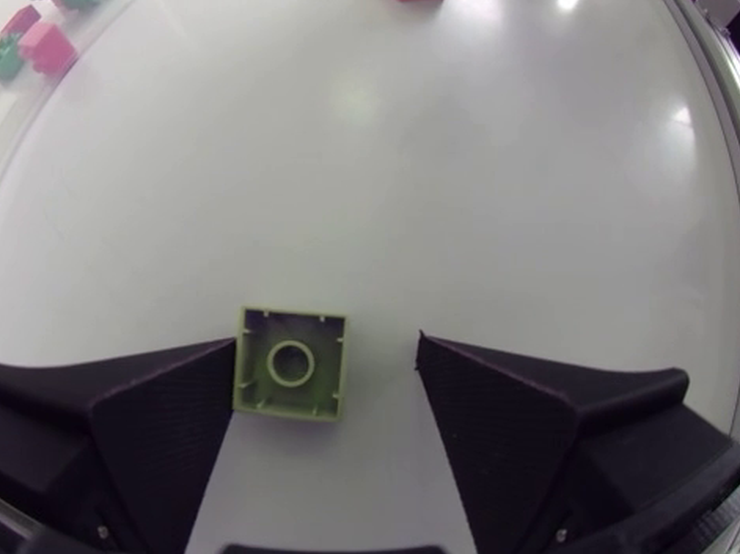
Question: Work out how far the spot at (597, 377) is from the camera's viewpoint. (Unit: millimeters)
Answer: The camera is 54mm from the spot at (597, 377).

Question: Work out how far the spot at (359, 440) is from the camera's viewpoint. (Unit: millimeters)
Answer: The camera is 115mm from the spot at (359, 440).

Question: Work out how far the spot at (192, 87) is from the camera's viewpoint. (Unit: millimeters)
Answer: The camera is 133mm from the spot at (192, 87).

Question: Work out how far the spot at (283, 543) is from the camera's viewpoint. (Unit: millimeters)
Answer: The camera is 105mm from the spot at (283, 543).

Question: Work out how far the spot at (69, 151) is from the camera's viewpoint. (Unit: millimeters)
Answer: The camera is 123mm from the spot at (69, 151).

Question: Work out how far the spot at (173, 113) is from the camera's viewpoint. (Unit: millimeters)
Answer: The camera is 130mm from the spot at (173, 113).

